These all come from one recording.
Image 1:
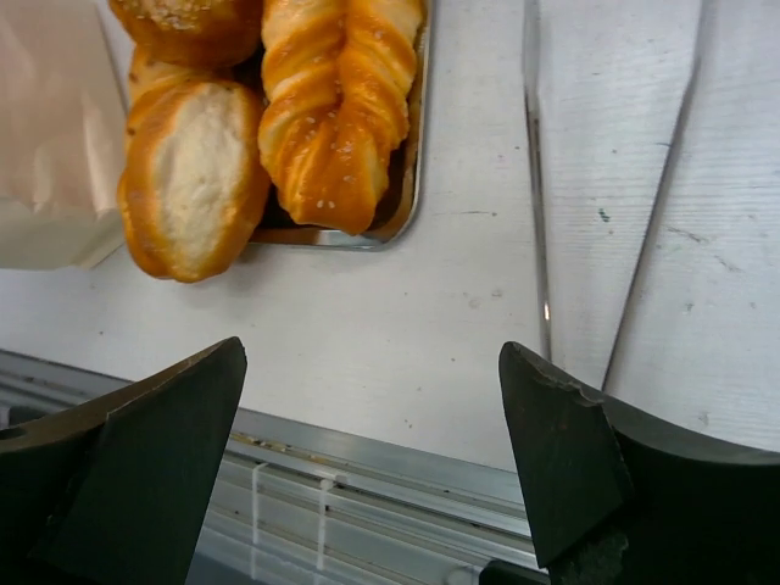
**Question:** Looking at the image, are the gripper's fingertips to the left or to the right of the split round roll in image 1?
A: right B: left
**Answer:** A

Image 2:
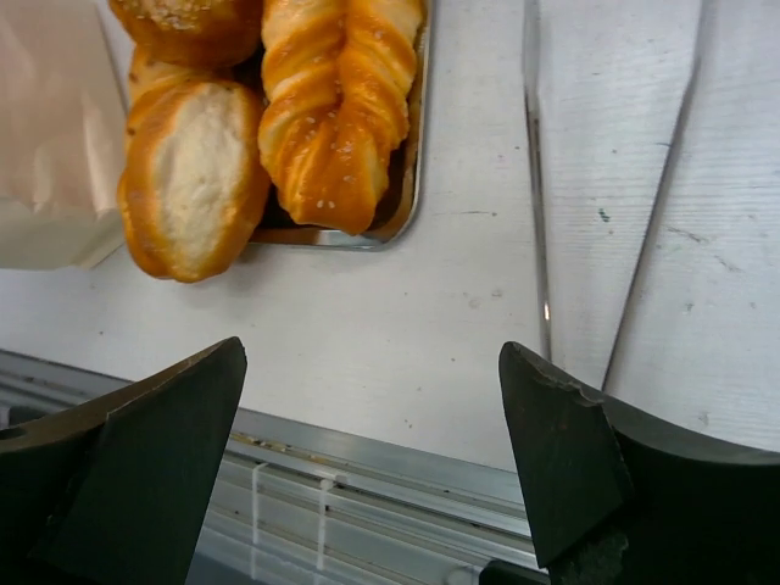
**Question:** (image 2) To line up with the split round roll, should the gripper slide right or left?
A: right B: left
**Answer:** B

